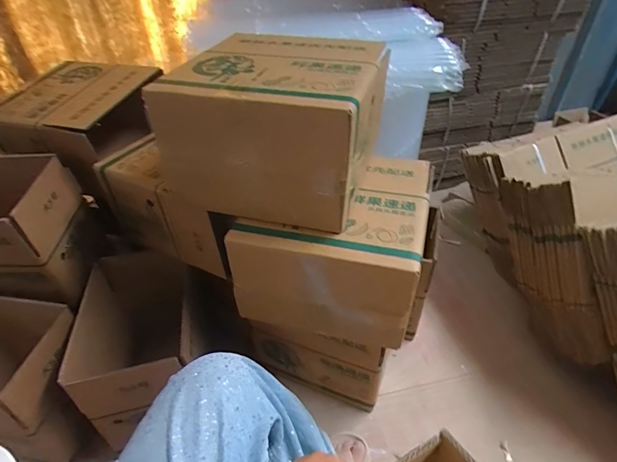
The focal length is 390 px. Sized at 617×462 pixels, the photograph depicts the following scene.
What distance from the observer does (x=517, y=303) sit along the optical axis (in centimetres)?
112.3

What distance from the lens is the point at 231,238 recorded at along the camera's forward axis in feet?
1.979

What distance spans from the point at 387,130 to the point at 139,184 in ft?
2.029

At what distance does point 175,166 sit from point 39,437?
21.09 inches

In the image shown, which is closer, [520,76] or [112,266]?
[112,266]

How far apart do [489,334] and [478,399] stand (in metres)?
0.192

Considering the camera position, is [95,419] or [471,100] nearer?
[95,419]

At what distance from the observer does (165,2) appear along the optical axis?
133.2 cm

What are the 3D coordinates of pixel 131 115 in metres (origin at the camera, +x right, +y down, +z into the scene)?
(-0.420, -0.275, 0.933)

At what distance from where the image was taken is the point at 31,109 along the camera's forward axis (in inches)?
33.49

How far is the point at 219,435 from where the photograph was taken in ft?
1.444

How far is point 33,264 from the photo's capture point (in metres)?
0.745

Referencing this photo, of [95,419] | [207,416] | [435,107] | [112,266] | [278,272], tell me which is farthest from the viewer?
[435,107]

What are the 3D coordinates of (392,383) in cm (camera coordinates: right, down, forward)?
(19.9, 36.3, 93.4)

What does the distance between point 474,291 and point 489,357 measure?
219 mm

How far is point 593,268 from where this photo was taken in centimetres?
81.9

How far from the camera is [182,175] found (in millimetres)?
726

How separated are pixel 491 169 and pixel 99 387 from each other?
1046 mm

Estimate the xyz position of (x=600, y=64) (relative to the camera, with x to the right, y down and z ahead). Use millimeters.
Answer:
(1372, -785, 1846)

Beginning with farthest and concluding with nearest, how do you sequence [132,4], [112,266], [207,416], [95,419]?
[132,4] → [112,266] → [95,419] → [207,416]

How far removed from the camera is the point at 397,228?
0.610m

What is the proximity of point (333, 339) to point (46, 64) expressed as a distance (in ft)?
4.139

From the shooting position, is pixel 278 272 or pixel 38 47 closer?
pixel 278 272
